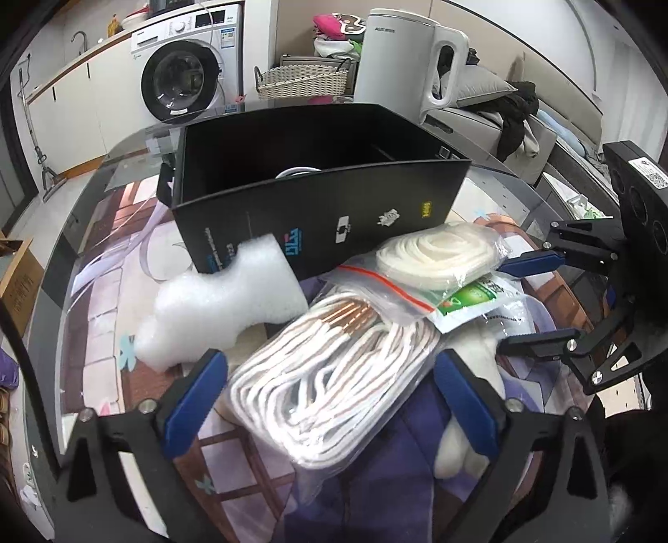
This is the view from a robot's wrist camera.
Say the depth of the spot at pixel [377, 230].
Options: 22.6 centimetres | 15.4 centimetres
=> 15.4 centimetres
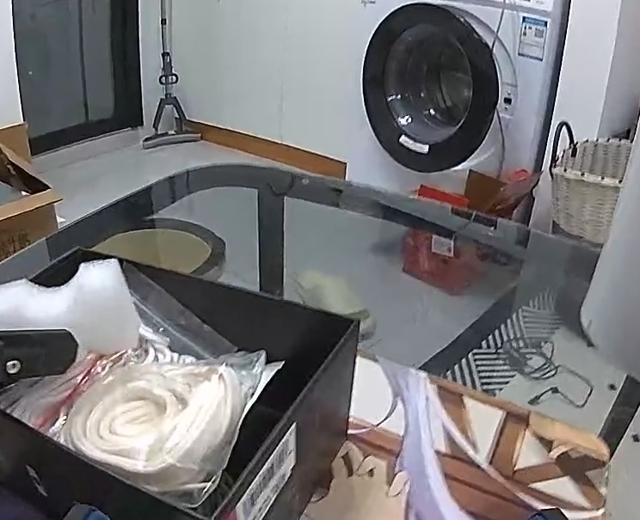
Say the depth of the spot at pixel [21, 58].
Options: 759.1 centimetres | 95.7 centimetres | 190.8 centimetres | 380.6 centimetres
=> 190.8 centimetres
